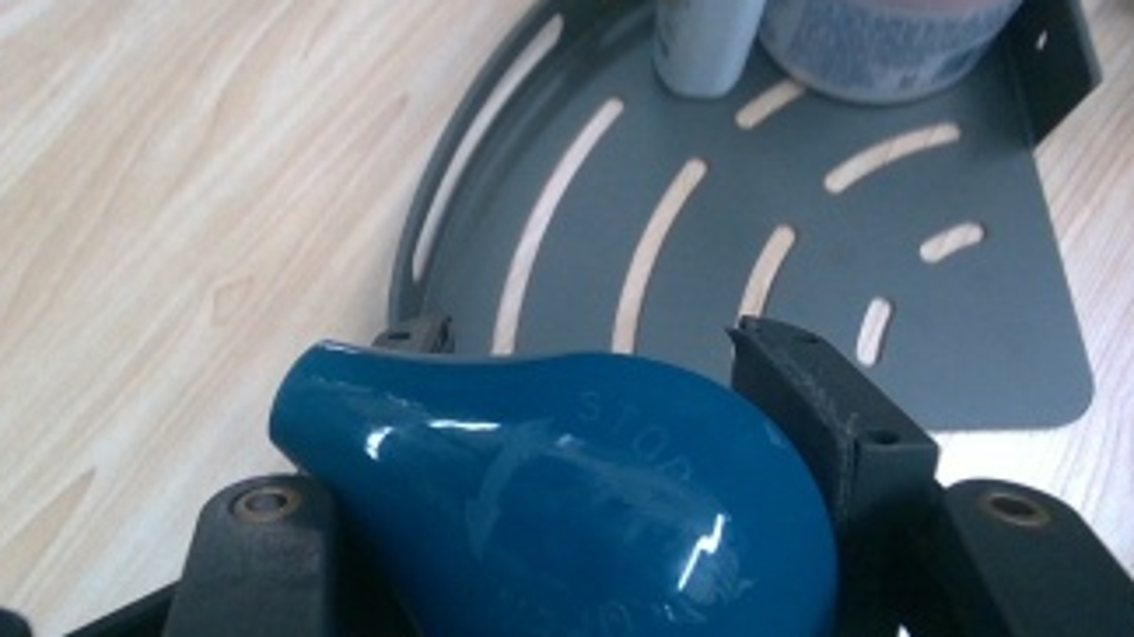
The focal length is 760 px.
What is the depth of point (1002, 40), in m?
0.285
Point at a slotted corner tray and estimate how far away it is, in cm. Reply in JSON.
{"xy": [631, 215], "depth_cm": 27.3}
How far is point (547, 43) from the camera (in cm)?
28.3
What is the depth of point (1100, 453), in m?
0.238
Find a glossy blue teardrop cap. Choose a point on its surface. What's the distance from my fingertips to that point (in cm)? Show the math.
Where the fingertips would meet: at (590, 404), depth ≈ 11.4 cm
Glossy blue teardrop cap: at (582, 505), depth ≈ 7.2 cm
Ahead = object depth - fingertip depth = 7.2 - 11.4 = -4.2 cm
Right of the fingertips ≈ -0.4 cm
Down from the fingertips ≈ 0.7 cm
Distance = √(ahead² + right² + down²) = √((-4.2)² + (-0.4)² + 0.7²) = 4.3 cm
